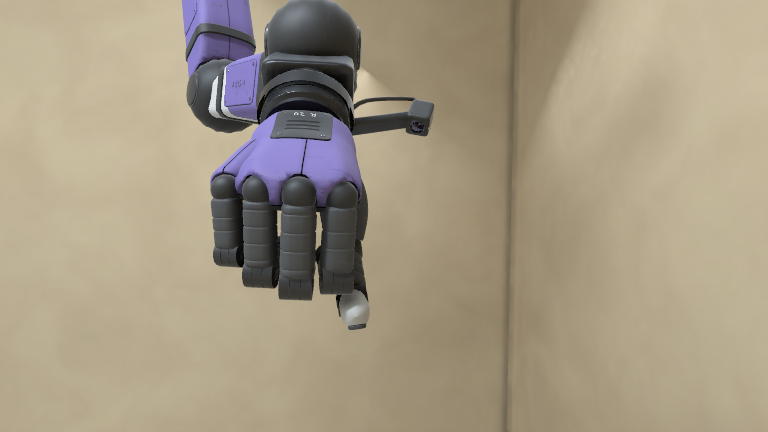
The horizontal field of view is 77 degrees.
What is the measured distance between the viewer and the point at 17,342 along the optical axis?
1924 millimetres

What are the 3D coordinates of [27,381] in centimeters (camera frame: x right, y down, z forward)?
(-142.5, 66.2, 192.3)

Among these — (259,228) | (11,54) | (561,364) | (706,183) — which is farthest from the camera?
(11,54)

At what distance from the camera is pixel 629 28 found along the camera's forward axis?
51.59 inches

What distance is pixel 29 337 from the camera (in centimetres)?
192.9

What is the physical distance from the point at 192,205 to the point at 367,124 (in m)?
1.838

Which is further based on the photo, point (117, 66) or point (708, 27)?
point (117, 66)

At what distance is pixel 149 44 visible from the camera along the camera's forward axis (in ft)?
6.608

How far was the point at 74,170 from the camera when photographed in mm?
1967

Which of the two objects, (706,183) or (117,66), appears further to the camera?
(117,66)

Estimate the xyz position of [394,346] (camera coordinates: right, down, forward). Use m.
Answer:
(0.045, 0.563, 2.076)

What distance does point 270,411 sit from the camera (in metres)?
2.015

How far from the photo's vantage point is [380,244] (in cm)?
208.5

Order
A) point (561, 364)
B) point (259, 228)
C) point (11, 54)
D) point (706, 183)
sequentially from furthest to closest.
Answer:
1. point (11, 54)
2. point (561, 364)
3. point (706, 183)
4. point (259, 228)

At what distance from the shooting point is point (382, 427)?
2.060 meters

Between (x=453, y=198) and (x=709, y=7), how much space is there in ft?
4.004

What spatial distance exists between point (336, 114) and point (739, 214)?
954 millimetres

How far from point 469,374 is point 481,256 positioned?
0.518 metres

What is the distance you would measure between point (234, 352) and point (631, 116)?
1.695 m

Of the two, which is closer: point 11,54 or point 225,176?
point 225,176

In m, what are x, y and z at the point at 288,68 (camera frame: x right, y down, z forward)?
(-0.065, -0.100, 0.326)

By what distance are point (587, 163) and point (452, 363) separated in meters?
1.058

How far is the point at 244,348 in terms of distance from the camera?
6.602ft
